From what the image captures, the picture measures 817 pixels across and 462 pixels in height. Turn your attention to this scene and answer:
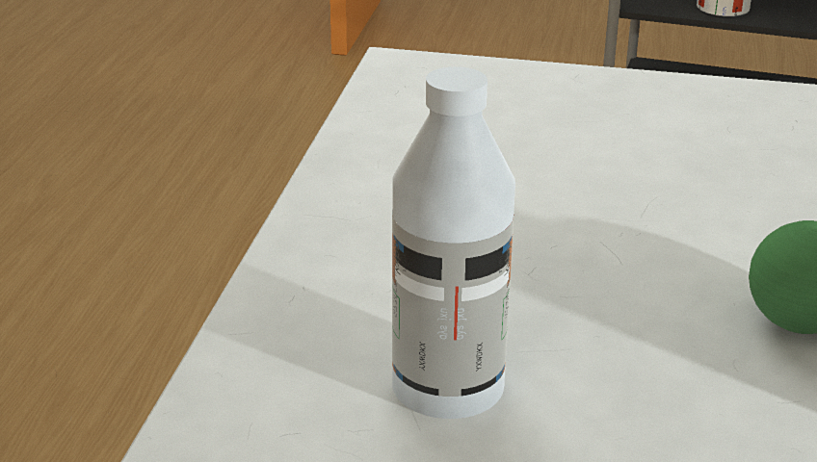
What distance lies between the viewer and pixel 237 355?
29.39 inches

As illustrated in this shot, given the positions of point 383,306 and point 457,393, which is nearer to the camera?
point 457,393

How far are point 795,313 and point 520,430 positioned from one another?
178mm

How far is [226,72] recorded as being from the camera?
10.007 feet

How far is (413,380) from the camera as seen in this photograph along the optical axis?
694 millimetres

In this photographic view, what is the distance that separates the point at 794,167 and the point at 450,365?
0.397 meters

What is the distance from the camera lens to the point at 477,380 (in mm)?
689

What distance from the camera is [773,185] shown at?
36.65 inches

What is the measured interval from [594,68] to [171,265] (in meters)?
1.347

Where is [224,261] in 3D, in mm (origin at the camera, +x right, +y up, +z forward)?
(-330, -54, 2321)

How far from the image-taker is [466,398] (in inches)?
27.28

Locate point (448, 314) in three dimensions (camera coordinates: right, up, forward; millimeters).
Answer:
(20, -43, 664)

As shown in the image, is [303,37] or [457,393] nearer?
[457,393]

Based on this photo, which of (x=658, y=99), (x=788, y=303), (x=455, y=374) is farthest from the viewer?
(x=658, y=99)

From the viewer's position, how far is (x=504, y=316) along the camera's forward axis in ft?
2.249

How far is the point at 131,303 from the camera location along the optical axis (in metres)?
2.201

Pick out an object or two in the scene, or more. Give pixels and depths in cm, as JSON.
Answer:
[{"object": "bottle", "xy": [451, 255], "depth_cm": 64.6}]

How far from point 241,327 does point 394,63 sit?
1.351ft
